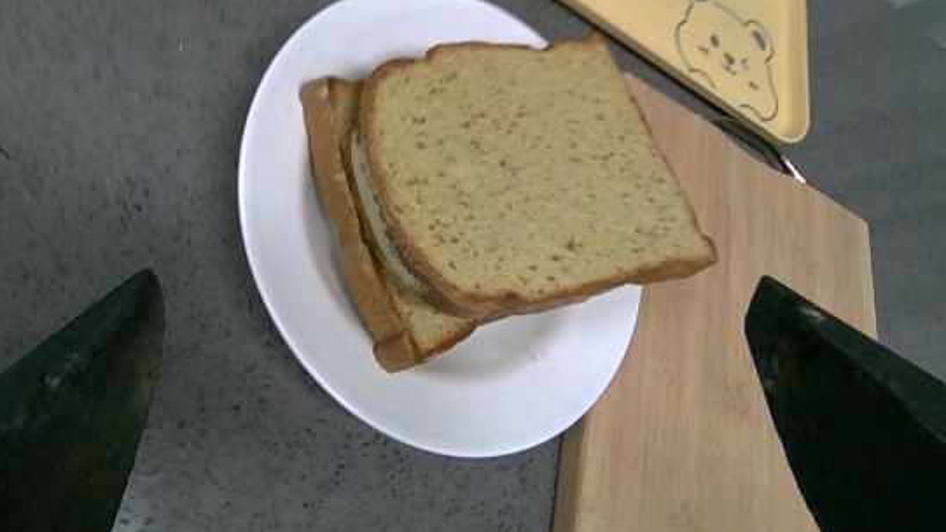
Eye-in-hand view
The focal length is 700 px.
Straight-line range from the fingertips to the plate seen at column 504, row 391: 195 mm.
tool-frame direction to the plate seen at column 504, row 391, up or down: Down.
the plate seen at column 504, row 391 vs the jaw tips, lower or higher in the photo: Lower.
